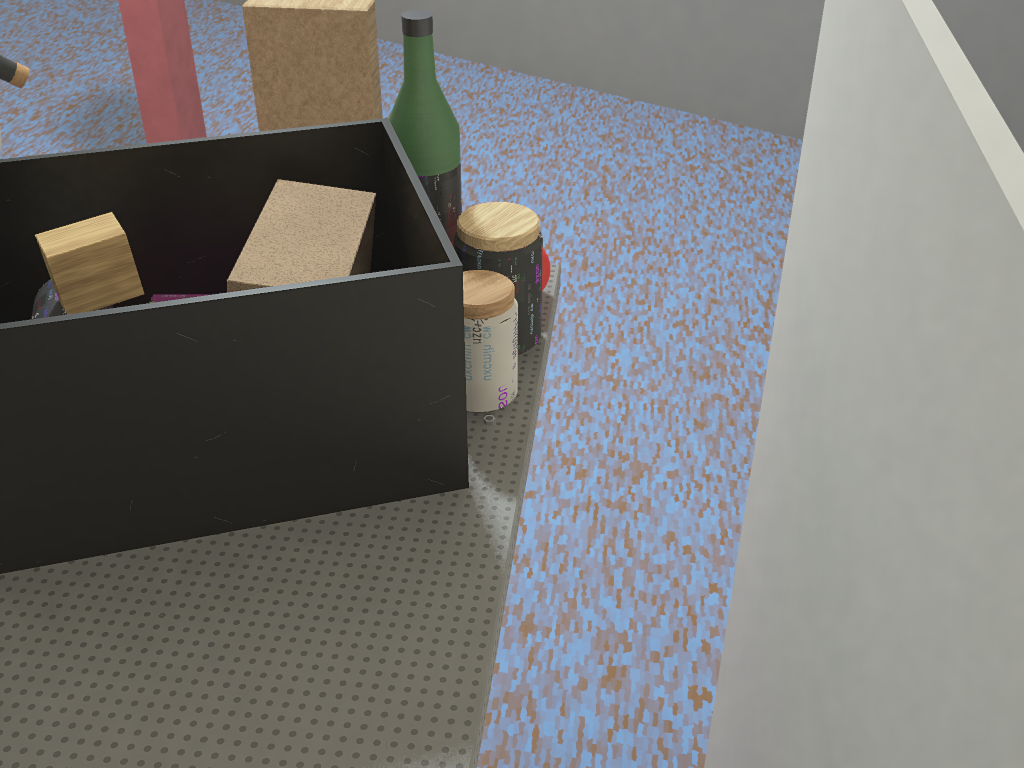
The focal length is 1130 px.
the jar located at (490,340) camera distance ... 40.1 in
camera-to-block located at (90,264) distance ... 35.7 in
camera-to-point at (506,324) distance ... 40.1 in
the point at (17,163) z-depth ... 39.8 in
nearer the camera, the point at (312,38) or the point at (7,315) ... the point at (7,315)
